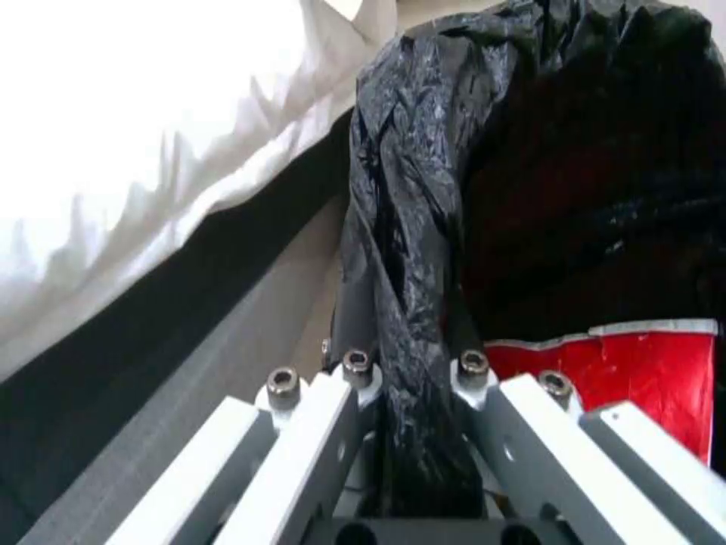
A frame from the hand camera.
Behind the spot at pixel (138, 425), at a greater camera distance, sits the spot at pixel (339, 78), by 16.5 centimetres.
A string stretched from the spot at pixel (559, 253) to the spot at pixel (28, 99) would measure 34.2 centimetres.
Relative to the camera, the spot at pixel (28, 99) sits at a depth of 24.5 centimetres.
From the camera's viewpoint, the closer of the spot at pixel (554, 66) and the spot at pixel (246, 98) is the spot at pixel (554, 66).
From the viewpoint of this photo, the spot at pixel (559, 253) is 19.7 centimetres away.
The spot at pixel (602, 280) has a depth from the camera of 20.1 centimetres.
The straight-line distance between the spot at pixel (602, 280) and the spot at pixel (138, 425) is 42.9 centimetres.
